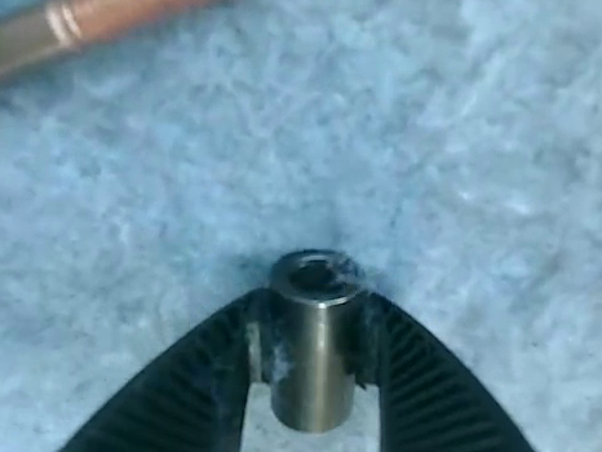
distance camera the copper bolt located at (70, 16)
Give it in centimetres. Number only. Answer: 8.7
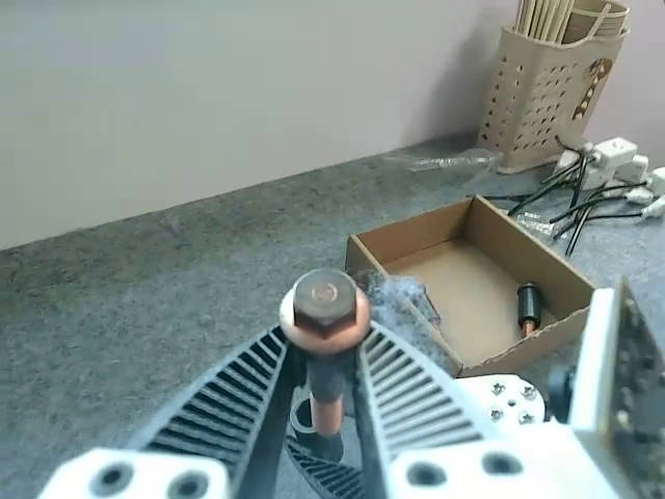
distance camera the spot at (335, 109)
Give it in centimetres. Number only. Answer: 54.7
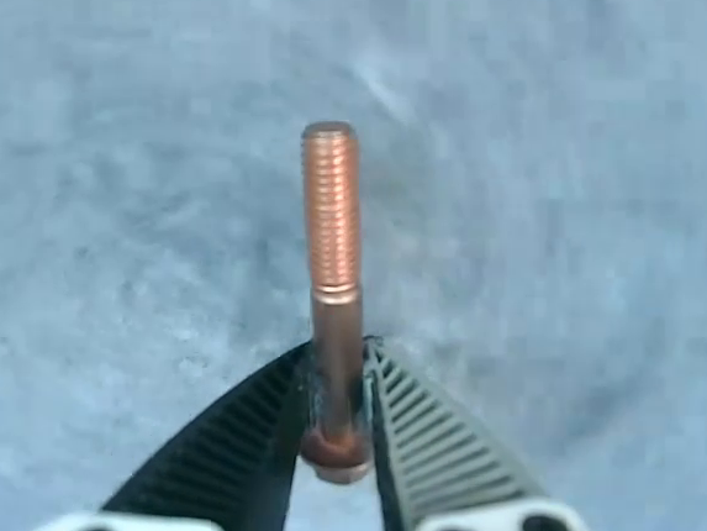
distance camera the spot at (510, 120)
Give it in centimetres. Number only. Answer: 10.6
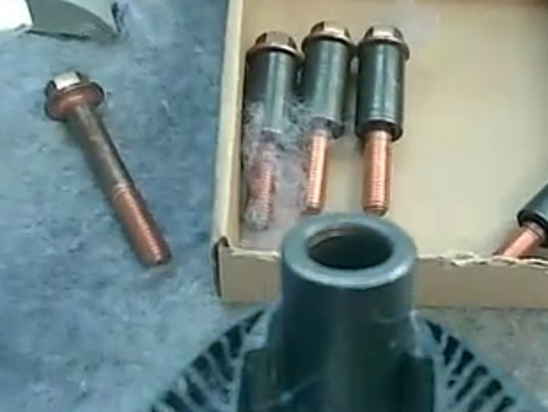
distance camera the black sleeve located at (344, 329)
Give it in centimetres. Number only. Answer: 10.9
